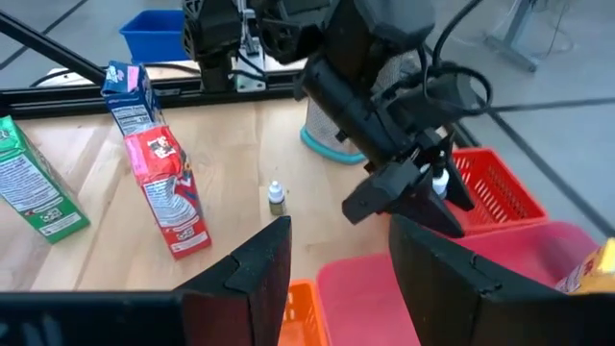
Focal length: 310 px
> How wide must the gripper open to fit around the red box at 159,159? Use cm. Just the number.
4.7
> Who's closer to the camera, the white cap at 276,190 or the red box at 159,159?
red box
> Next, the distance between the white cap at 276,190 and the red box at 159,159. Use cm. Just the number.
12.9
